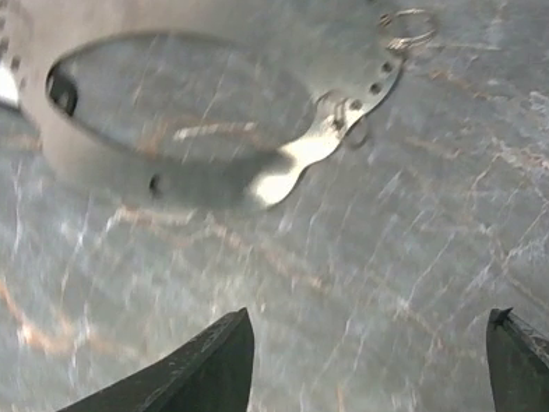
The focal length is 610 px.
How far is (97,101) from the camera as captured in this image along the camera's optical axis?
0.266 metres

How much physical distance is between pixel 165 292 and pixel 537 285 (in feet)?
0.468

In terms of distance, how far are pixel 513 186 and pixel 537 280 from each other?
3.5 centimetres

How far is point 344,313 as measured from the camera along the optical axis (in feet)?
0.732

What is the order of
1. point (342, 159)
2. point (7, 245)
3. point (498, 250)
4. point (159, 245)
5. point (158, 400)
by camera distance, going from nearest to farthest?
point (158, 400)
point (498, 250)
point (342, 159)
point (159, 245)
point (7, 245)

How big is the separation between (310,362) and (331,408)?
1.9cm

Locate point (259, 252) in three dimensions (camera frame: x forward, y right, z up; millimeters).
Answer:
(236, -5, -18)

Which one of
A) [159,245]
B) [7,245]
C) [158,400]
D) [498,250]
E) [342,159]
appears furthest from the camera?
[7,245]

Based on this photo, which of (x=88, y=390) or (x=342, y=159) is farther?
(x=88, y=390)

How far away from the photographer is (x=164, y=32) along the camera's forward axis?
259 mm

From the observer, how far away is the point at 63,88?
271mm

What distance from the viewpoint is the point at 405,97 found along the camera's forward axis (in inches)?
8.84

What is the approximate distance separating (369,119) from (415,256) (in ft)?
0.178

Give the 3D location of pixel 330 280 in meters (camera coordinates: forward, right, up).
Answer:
(0.226, 0.021, -0.028)

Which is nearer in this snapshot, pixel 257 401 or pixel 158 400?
pixel 158 400

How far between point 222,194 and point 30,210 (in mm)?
85

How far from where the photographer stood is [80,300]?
0.849 feet

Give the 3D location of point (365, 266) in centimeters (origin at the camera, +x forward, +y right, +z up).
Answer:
(22.2, 3.4, -2.2)

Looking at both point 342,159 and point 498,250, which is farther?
point 342,159

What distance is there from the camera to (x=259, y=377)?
231mm

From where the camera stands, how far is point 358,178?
0.745 feet

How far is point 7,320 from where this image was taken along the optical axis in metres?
0.269

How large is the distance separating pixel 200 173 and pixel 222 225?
0.023m
